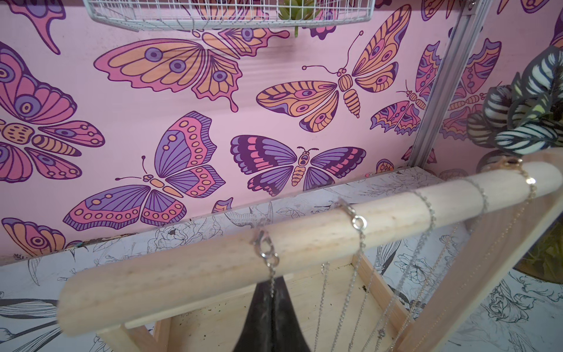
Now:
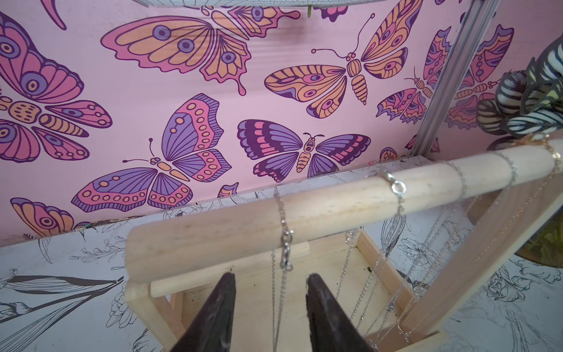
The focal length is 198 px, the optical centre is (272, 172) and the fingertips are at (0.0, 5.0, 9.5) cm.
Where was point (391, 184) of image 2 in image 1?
[352, 219]
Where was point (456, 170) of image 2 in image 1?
[423, 200]
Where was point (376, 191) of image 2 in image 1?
[336, 227]
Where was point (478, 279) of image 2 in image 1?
[470, 305]
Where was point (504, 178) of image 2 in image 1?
[476, 206]
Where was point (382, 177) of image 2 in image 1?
[344, 210]
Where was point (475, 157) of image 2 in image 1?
[446, 184]
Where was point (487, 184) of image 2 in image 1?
[457, 214]
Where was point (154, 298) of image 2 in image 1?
[130, 329]
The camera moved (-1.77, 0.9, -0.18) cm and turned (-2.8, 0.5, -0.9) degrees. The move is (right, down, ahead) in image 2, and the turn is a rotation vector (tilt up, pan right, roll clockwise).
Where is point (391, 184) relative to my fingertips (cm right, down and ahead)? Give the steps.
Same point in image 1: (352, 219)
Lens distortion: small
Corrected for the turn = (352, 219) rotated by (2.8, -0.5, 0.9) degrees = (349, 210)
Shift in x = 349 - 391 = -42 px
Pixels from centre = 349 - 272 = 77 px
Depth = (focal length * move right - pixels from centre * move ahead) / shift = (198 * (-1.77) - 77 * (-0.18)) / (-42) = (-350.46 - (-13.86)) / (-42) = -336.6 / (-42) = 8.0 cm
Right of the camera = (x - centre x) * depth / focal length = (391 - 272) * 8.0 / 198 = 4.8 cm
Down from the camera = (y - centre y) * depth / focal length = (184 - 172) * 8.0 / 198 = 0.5 cm
Offset = (right, down, depth) - fingertips = (4.8, 0.5, 8.0) - (0.0, 5.0, 9.5) = (4.8, -4.5, -1.5) cm
Is that point where the fingertips would close? no
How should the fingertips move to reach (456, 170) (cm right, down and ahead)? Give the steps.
Same point in image 1: (423, 200)
Lens distortion: small
Corrected for the turn = (423, 200) rotated by (2.8, -0.5, 0.9) degrees = (419, 192)
Shift in x = 419 - 456 = -37 px
Pixels from centre = 419 - 272 = 147 px
Depth = (focal length * move right - pixels from centre * move ahead) / shift = (198 * (-1.77) - 147 * (-0.18)) / (-37) = (-350.46 - (-26.46)) / (-37) = -324 / (-37) = 8.8 cm
Right of the camera = (x - centre x) * depth / focal length = (456 - 272) * 8.8 / 198 = 8.2 cm
Down from the camera = (y - centre y) * depth / focal length = (170 - 172) * 8.8 / 198 = -0.1 cm
Offset = (right, down, depth) - fingertips = (8.2, -0.1, 8.8) - (0.0, 5.0, 9.5) = (8.2, -5.1, -0.7) cm
Is that point where the fingertips would close? no
